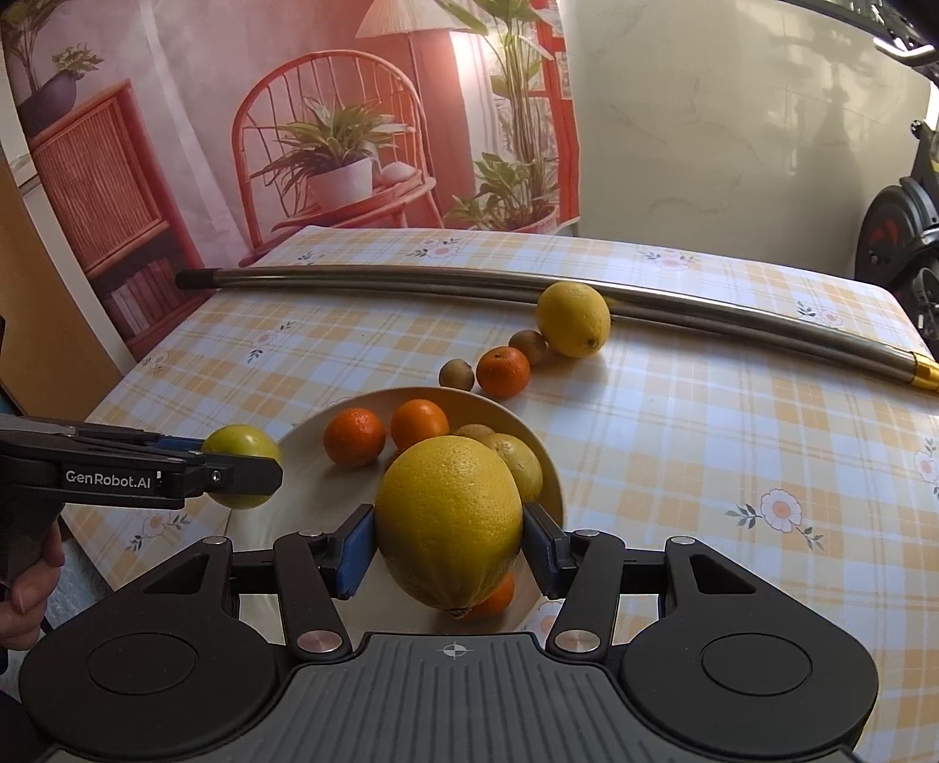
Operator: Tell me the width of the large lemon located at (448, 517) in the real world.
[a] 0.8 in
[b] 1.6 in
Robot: [b]
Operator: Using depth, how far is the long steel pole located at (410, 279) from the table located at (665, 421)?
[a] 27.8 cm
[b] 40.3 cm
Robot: [a]
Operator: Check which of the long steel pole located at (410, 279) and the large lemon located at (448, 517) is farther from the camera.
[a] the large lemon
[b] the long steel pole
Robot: [b]
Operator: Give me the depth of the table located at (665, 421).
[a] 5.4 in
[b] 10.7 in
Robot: [b]
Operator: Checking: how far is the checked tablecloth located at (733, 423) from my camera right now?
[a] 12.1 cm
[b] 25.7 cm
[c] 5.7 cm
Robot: [b]
